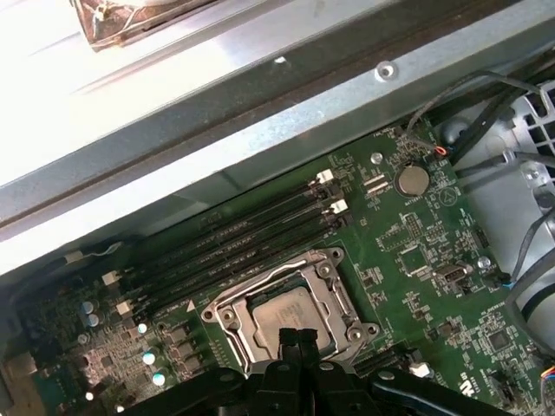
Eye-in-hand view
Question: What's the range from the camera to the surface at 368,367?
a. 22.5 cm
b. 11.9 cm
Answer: a

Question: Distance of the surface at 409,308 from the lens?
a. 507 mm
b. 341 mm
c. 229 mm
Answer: c

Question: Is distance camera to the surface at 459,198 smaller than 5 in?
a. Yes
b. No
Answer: b

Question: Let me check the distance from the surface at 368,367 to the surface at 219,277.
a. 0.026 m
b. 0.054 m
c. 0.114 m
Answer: c

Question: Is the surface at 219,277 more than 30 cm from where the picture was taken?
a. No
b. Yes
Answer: a

